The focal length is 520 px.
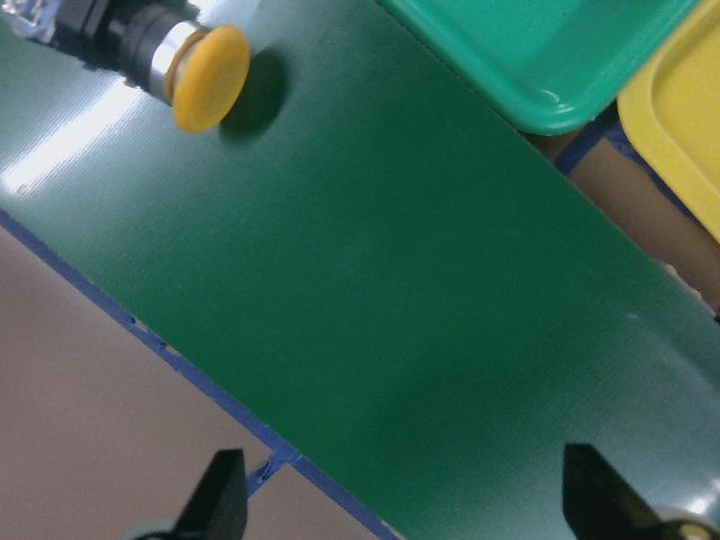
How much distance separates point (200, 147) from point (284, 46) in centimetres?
4.8

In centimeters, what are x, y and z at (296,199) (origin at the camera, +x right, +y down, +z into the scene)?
(-2.5, -2.7, 19.7)

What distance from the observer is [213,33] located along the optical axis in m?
0.163

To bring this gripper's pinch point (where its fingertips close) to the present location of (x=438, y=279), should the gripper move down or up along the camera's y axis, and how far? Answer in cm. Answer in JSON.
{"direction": "up", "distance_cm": 5.4}

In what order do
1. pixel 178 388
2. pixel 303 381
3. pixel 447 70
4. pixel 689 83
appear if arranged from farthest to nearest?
1. pixel 178 388
2. pixel 689 83
3. pixel 303 381
4. pixel 447 70

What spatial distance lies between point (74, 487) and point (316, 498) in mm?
140

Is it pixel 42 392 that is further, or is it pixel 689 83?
pixel 42 392

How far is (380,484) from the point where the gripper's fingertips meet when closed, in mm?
65

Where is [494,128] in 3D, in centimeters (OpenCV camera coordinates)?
(4.8, -5.1, 18.9)

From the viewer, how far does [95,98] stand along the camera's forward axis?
19.3 cm

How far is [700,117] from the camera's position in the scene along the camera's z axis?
0.248m

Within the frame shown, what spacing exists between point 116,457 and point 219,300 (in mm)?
155

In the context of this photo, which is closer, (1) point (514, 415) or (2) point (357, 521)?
(1) point (514, 415)

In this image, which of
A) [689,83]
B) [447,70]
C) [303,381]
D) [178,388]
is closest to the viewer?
[447,70]

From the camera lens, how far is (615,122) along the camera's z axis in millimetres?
251

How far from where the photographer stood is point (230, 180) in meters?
0.197

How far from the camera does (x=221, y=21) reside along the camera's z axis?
18.7 cm

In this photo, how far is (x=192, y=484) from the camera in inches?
11.69

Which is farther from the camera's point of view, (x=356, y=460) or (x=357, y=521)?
(x=357, y=521)

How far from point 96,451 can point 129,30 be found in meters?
0.234

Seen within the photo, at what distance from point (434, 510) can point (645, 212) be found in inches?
6.84

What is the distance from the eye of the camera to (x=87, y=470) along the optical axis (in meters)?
0.298

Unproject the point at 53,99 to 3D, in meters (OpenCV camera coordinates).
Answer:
(-0.115, -0.064, 0.194)

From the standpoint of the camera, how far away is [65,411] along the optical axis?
29.1 cm

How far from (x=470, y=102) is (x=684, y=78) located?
0.131 metres

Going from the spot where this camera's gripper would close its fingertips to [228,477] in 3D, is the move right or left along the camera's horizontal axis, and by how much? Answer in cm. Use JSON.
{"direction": "left", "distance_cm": 4.5}

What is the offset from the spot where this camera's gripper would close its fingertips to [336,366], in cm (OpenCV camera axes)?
(-2.2, -1.9, 4.8)
